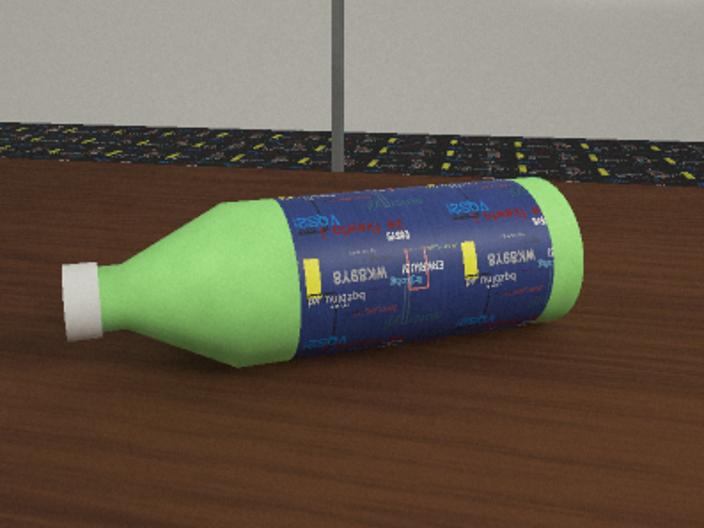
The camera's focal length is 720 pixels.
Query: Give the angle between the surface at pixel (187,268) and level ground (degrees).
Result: Approx. 55°.
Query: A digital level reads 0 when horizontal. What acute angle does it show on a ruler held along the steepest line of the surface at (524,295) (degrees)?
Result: Approx. 77°.
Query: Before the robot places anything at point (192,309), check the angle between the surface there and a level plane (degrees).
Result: Approx. 88°.
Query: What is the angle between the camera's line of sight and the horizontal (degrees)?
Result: Approx. 19°.
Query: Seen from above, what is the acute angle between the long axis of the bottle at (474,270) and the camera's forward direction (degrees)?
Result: Approx. 69°.
